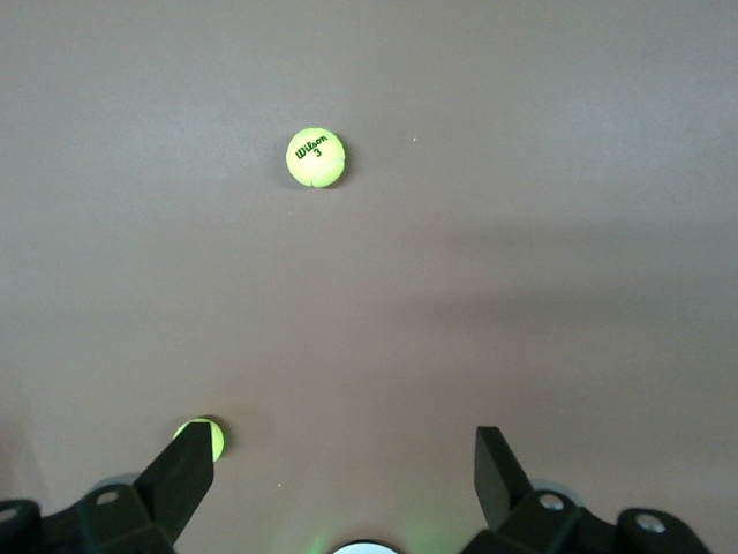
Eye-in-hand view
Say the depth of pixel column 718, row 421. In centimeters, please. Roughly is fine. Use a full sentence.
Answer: The camera is separated from pixel column 718, row 421 by 64 cm.
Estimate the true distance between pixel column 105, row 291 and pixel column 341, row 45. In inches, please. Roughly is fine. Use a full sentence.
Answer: Going straight from pixel column 105, row 291 to pixel column 341, row 45 covers 18 in.
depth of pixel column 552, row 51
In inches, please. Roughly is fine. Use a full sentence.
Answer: The camera sees pixel column 552, row 51 at a depth of 21 in.
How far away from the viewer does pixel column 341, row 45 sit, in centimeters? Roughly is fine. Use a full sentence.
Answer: The camera sees pixel column 341, row 45 at a depth of 53 cm.
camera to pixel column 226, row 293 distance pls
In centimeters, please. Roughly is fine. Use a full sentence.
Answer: From the viewpoint of this photo, pixel column 226, row 293 is 60 cm away.
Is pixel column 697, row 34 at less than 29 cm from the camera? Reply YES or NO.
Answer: NO
